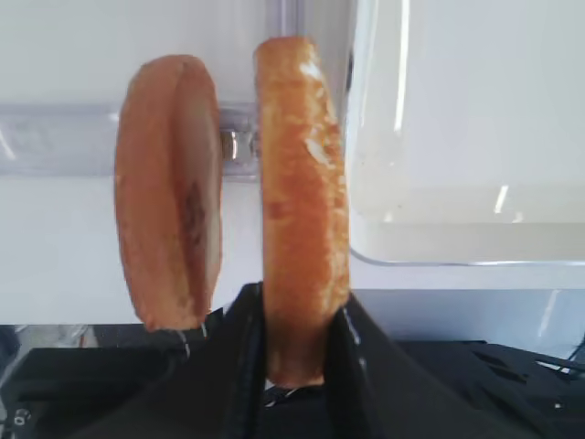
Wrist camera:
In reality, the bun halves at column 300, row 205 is 1.7 centimetres wide.
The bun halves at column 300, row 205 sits 8.7 centimetres from the camera.
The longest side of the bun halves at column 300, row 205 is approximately 7.9 centimetres.
